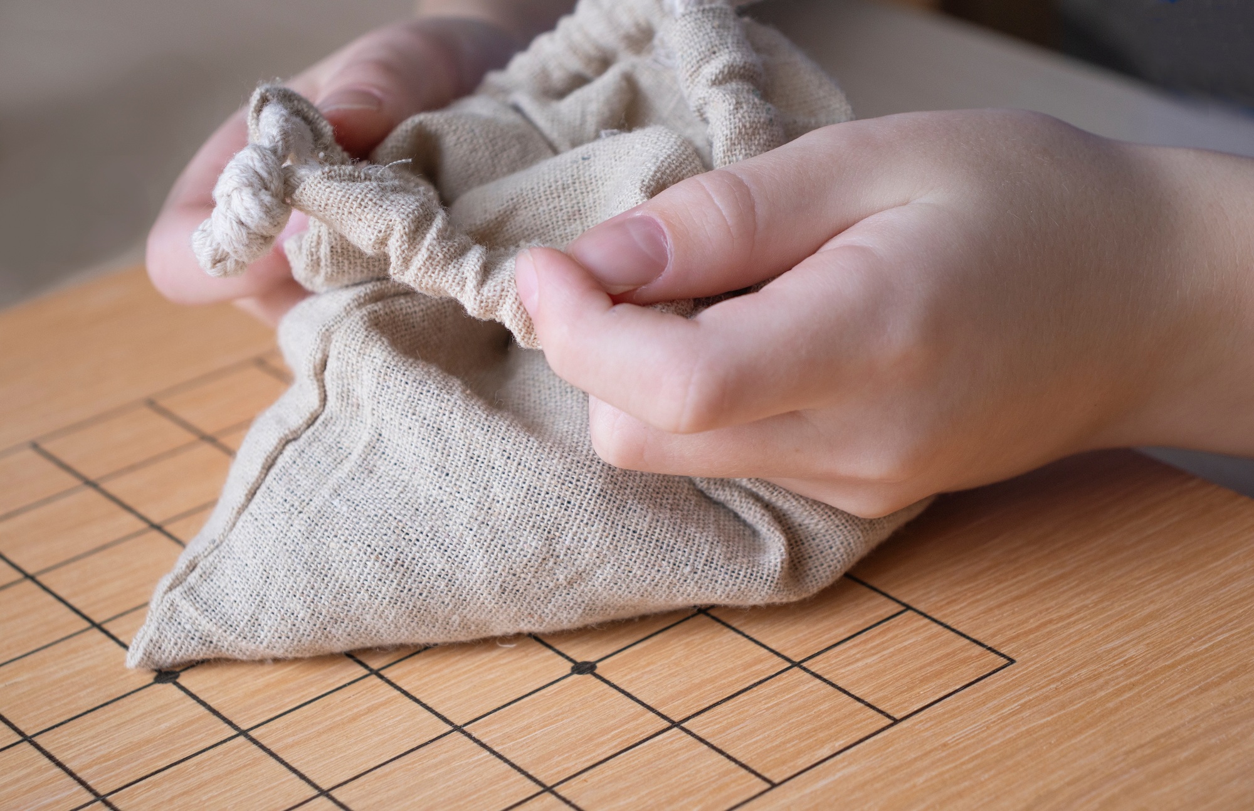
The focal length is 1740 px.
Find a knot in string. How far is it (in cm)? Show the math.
Location: (262, 181)
Edges: (212, 274), (307, 101)
Apparent size = √((307 - 212)² + (274 - 101)²) = 197 px
Actual size ≈ 3.6 cm
Depth = focal length · actual size / apparent size = 1740 · 3.6 / 197 = 31.8 cm
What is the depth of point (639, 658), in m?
0.345
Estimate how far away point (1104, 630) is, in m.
0.339
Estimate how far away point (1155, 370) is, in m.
0.353
